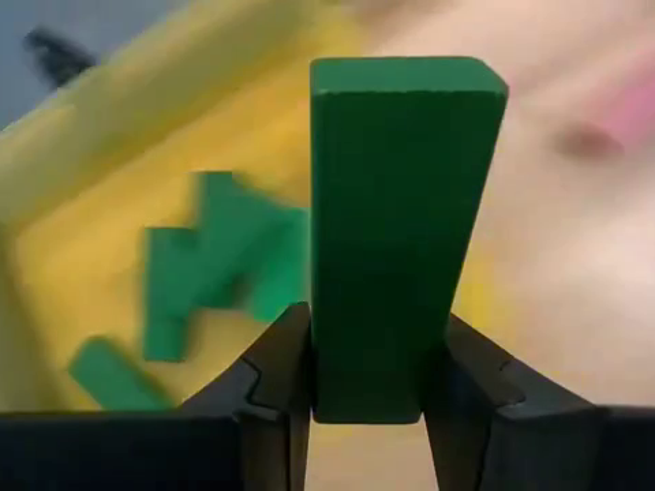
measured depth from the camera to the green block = 7cm
